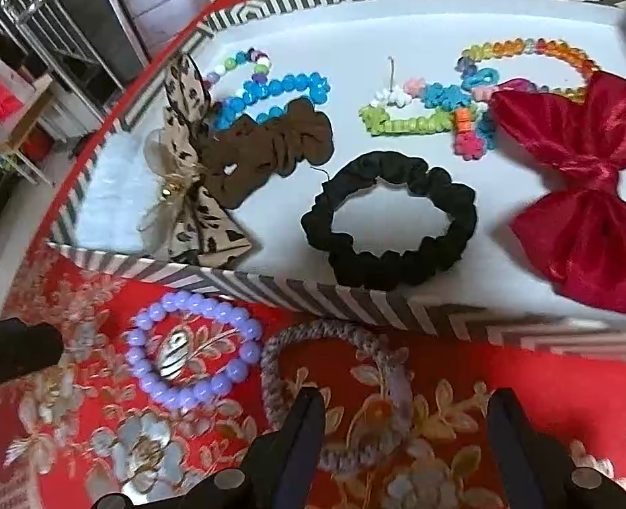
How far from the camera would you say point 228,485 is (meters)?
0.074
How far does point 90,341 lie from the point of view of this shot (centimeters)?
21.7
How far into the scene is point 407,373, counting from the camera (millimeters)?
139
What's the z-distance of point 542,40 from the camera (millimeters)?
191
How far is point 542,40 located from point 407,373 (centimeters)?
20.2
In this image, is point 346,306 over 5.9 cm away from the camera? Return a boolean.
true
